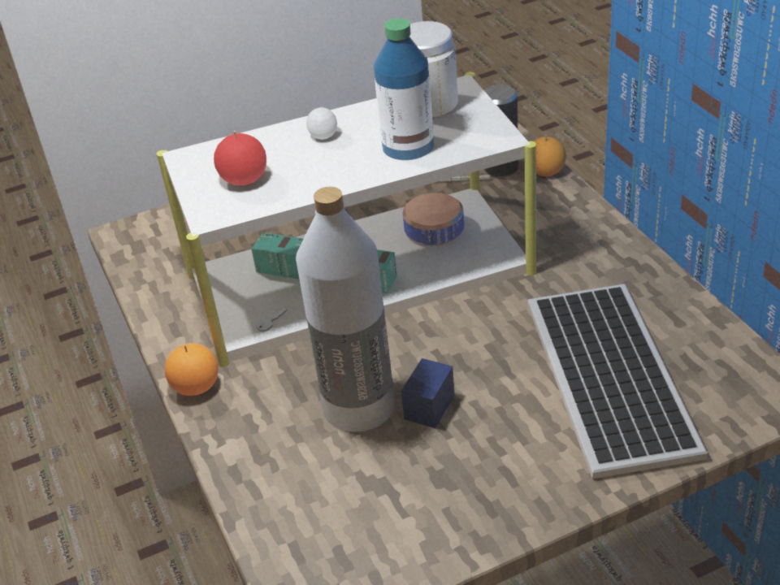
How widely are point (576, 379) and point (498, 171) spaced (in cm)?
45.8

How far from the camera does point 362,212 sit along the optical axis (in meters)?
1.671

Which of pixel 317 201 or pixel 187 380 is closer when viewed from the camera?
pixel 317 201

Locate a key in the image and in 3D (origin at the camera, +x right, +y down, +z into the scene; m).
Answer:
[268, 322], at (-0.157, 0.039, 1.465)

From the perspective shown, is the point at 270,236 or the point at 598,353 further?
the point at 270,236

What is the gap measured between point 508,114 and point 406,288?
322mm

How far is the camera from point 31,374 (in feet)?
9.212

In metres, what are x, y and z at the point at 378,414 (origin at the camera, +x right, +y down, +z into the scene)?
(-0.014, 0.144, 1.327)

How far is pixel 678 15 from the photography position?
1739 mm

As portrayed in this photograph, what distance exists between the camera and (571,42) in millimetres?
3869

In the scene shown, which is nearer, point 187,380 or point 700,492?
point 187,380

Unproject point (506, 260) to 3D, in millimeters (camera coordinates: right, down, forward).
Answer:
(158, -43, 1527)

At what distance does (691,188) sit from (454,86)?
594 mm

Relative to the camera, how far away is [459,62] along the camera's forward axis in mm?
3832

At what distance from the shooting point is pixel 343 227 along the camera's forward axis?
1.177m

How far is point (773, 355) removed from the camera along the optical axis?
1371 mm

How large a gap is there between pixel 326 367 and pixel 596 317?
368 millimetres

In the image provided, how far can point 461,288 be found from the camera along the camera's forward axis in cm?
150.6
